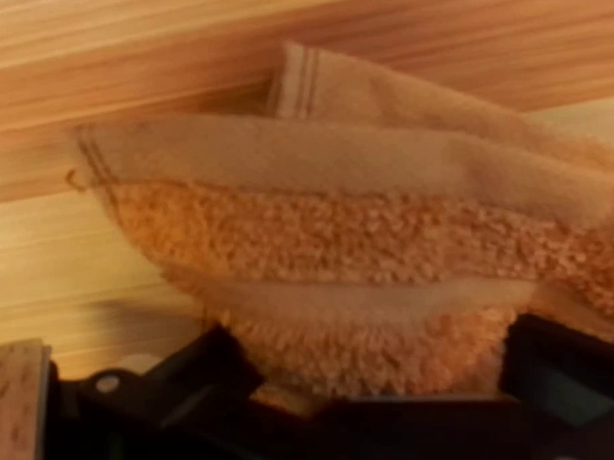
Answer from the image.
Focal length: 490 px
So how far away from us is the spot at column 6, row 329 in this picture? Tell me briefly.
Close to 14 cm.

Where along the depth axis is the spot at column 189, row 57, counting from the camera? Answer in a sentence.
It's about 11 cm away.

So how far away from us is the spot at column 579, row 147 in this picture? Tell me briefly.
12 cm.

